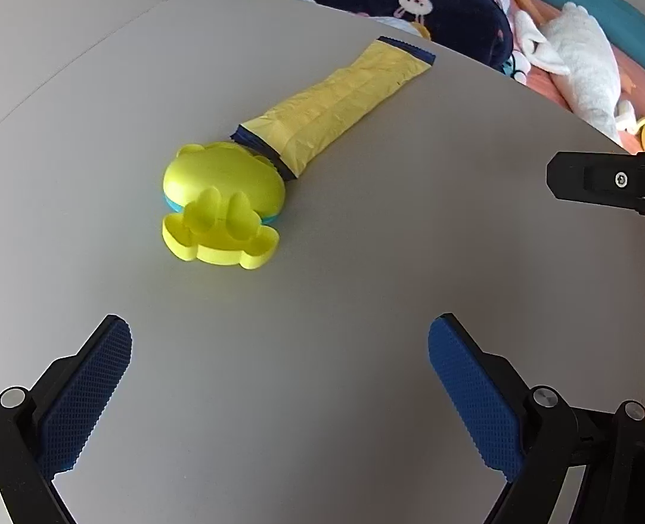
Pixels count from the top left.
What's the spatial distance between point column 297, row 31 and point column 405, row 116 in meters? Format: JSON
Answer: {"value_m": 0.12}
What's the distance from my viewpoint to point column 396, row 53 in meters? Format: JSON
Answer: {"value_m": 0.22}
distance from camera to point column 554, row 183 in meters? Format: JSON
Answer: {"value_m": 0.12}
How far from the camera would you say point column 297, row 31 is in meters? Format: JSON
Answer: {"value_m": 0.26}
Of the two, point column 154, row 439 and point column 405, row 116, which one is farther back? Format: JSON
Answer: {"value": "point column 405, row 116"}
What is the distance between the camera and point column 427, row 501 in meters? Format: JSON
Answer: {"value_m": 0.13}
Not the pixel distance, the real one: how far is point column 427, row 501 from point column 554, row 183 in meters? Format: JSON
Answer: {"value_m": 0.14}
